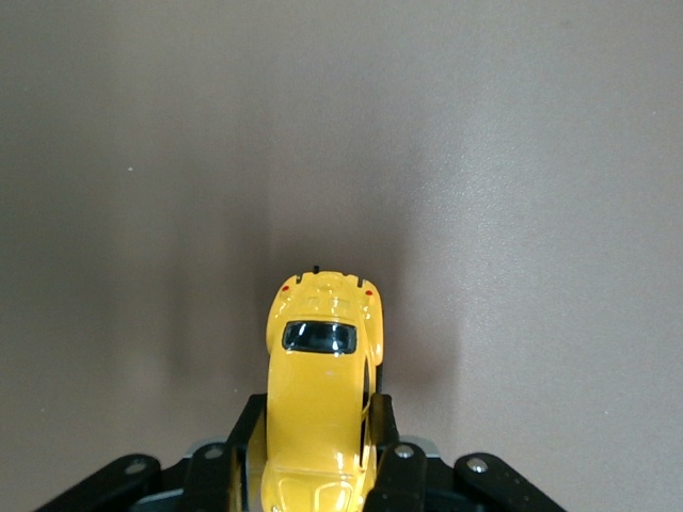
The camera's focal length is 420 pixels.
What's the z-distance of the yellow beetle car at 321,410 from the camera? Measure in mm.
~141 mm
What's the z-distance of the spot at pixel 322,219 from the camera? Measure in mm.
~172 mm
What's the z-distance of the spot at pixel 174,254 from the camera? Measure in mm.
~178 mm
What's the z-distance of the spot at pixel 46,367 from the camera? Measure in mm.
~188 mm
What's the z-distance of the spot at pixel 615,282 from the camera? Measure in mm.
~164 mm
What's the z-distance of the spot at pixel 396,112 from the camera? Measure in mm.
~166 mm
